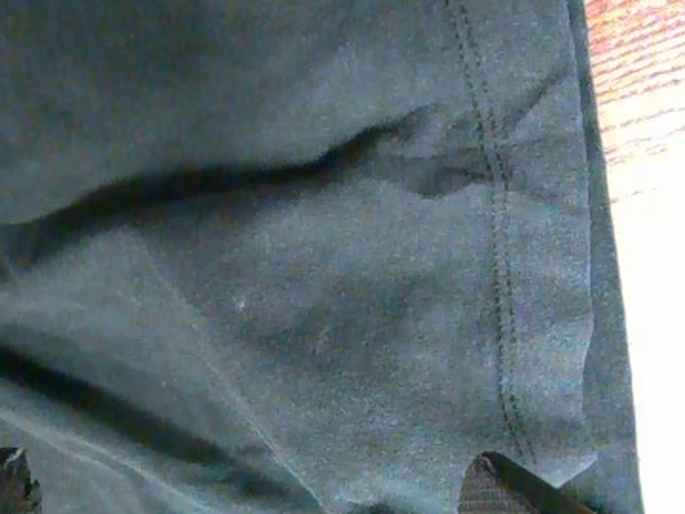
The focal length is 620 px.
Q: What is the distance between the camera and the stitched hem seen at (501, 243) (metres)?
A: 0.174
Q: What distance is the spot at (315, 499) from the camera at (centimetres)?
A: 20.9
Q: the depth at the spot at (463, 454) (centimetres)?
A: 19.3
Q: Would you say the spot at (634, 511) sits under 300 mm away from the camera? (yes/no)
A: Yes
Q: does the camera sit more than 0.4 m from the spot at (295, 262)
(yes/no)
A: No
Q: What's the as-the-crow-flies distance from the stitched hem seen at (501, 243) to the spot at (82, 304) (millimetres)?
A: 134
